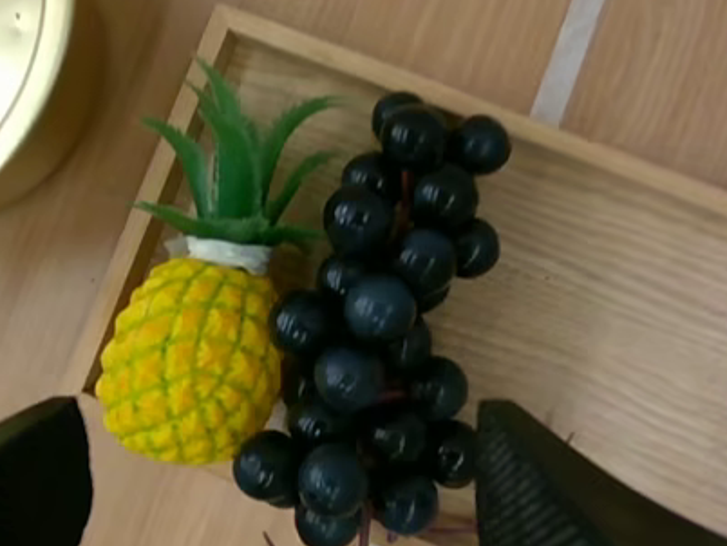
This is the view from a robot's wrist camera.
Compared with the yellow toy pineapple at pixel x=196, y=348, is the spot at x=107, y=255 farther from the camera?
[a] No [b] Yes
b
Estimate the true distance between the spot at x=243, y=98 and the yellow toy pineapple at pixel x=196, y=348.
[a] 0.11 m [b] 0.05 m
a
Can you estimate how far the spot at x=107, y=255 is from the spot at x=165, y=465?
[a] 0.16 m [b] 0.29 m [c] 0.09 m
c
How far off is the spot at x=165, y=465 from whoever took this picture?
[a] 0.61 m [b] 0.28 m
b
I want to know how far the spot at x=243, y=98 is from the camera.
[a] 0.27 m [b] 0.08 m [c] 0.12 m [d] 0.18 m
a
